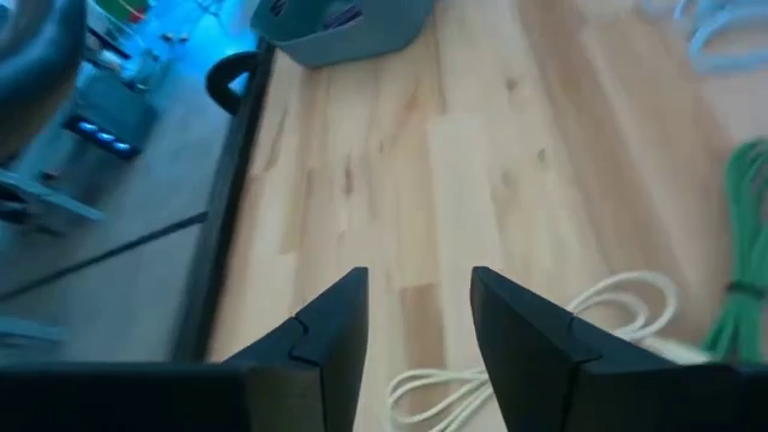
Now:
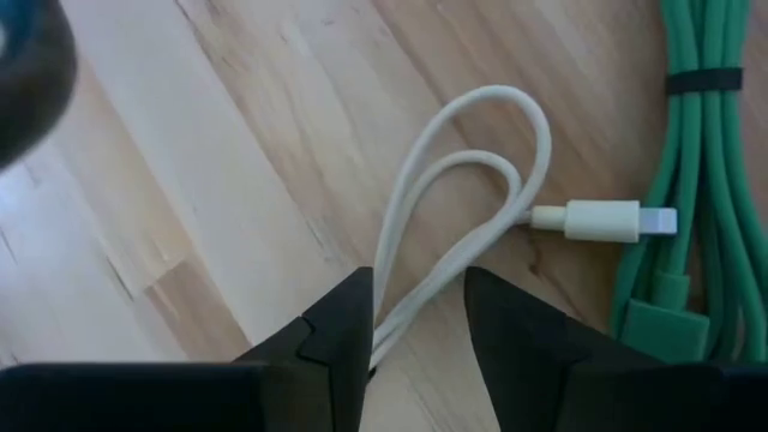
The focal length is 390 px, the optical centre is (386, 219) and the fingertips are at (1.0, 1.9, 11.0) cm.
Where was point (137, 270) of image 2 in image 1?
[401, 278]
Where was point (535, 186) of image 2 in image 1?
[654, 326]
